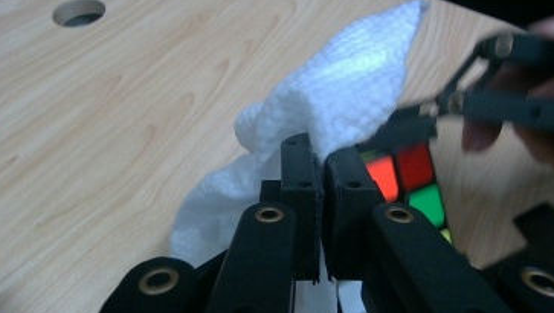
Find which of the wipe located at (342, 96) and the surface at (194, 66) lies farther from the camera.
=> The surface at (194, 66) is the farther one.
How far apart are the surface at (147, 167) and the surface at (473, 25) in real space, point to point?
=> roughly 352 mm
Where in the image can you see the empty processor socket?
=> I can't see the empty processor socket here.
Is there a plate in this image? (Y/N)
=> N.
